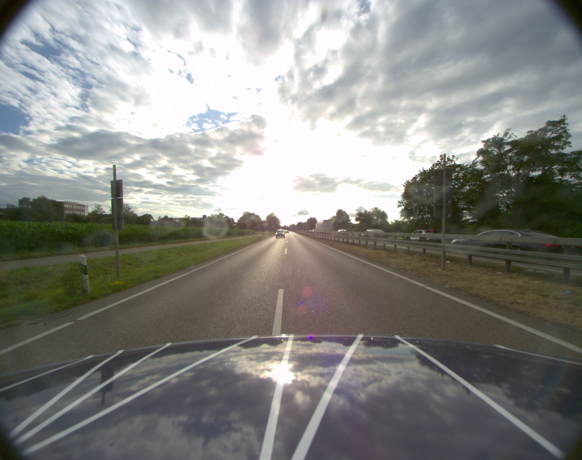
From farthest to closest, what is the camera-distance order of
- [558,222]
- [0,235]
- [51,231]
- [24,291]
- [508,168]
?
[508,168] > [558,222] > [51,231] > [0,235] > [24,291]

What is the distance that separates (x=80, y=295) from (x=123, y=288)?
3.39 ft

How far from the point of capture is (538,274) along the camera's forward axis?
664 cm

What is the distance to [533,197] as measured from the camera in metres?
15.9

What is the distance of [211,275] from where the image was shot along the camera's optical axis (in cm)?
768

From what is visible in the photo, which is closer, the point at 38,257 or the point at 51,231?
the point at 38,257

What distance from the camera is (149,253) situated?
1364 cm

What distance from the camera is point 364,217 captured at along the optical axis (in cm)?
5295

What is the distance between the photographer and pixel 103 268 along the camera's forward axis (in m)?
9.27

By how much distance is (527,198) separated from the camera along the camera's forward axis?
52.5ft

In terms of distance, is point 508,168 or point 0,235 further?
point 508,168

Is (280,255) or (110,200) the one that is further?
(280,255)

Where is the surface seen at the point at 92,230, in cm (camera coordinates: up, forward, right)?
(11, 1510, -1477)

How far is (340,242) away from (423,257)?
12202 millimetres

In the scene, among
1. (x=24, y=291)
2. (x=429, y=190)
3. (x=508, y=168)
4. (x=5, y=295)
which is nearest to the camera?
(x=5, y=295)

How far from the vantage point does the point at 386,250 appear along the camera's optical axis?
585 inches

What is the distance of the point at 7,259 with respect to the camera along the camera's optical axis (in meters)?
9.44

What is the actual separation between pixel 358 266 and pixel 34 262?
50.8 ft

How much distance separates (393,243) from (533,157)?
15.1 m

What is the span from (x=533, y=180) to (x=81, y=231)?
3374cm

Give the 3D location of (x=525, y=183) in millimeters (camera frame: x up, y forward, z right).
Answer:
(4099, 17100, 19490)

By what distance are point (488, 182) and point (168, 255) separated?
28.9 meters

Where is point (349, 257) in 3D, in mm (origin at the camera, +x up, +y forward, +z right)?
(-1416, 11374, 3186)
